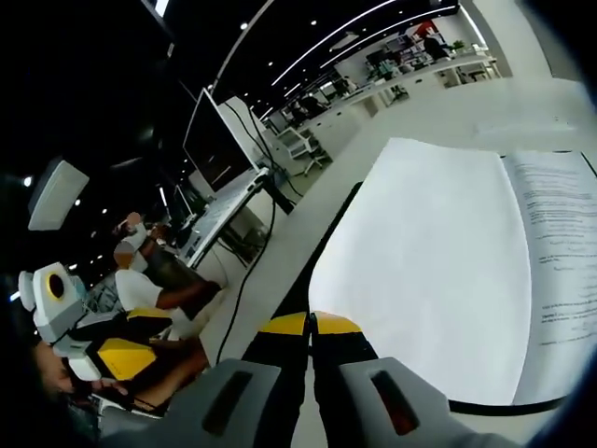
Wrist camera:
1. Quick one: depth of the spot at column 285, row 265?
Somewhere near 34.3 centimetres.
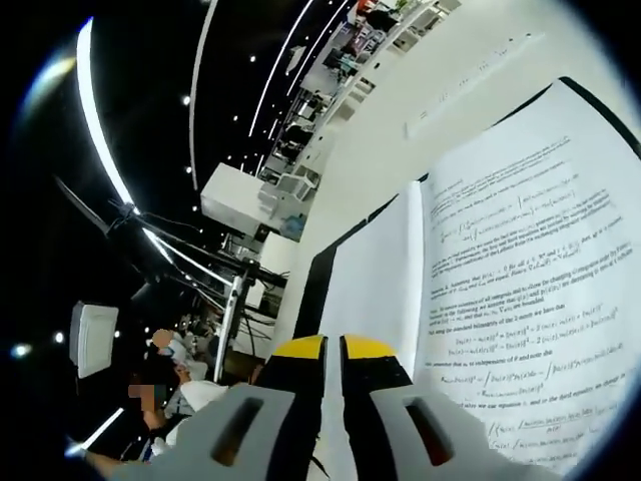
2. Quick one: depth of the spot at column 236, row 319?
Somewhere near 49.3 centimetres.
